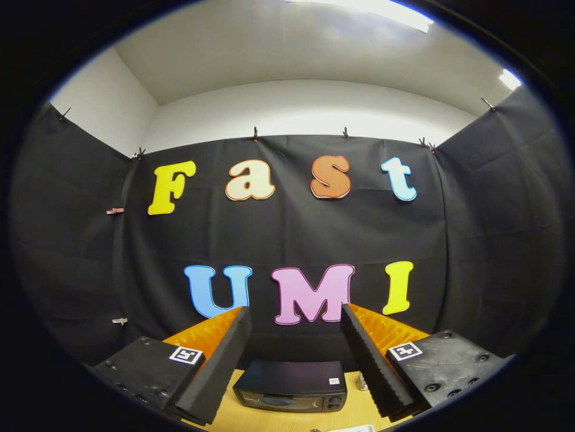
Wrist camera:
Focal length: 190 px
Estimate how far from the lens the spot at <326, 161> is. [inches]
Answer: I'd say 35.3 inches.
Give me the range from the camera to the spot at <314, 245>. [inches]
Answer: The depth is 30.7 inches.
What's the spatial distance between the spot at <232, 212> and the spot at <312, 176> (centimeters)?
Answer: Around 41.4 centimeters.
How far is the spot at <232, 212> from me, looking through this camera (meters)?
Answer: Around 0.833 meters.
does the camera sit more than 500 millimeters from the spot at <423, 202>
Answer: Yes.
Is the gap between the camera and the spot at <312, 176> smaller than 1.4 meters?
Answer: Yes.
